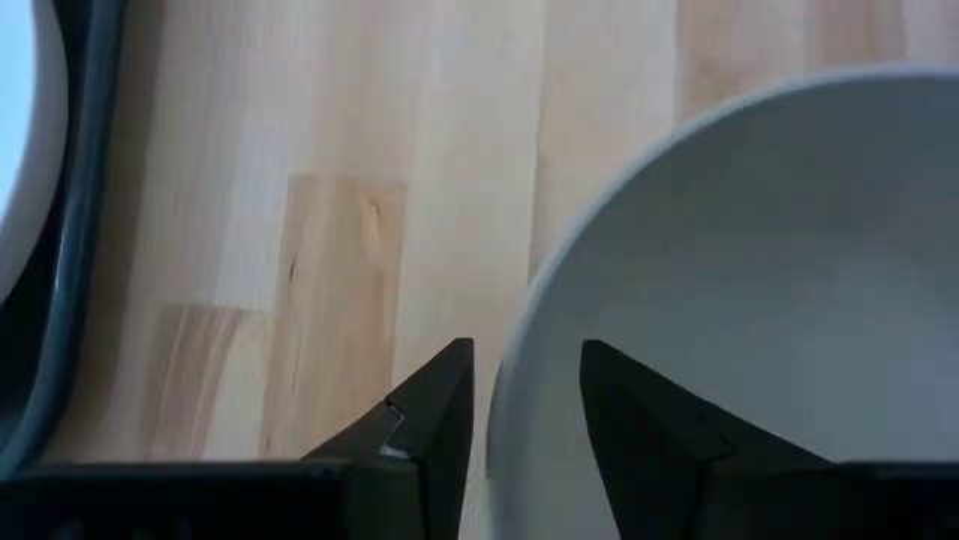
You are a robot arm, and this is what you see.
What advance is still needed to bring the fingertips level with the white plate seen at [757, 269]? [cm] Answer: approximately 5.0 centimeters
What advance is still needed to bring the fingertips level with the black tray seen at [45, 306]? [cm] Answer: approximately 3.7 centimeters
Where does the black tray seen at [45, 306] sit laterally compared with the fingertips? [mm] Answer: left by 143 millimeters
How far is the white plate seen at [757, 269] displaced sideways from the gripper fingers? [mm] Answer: right by 77 millimeters
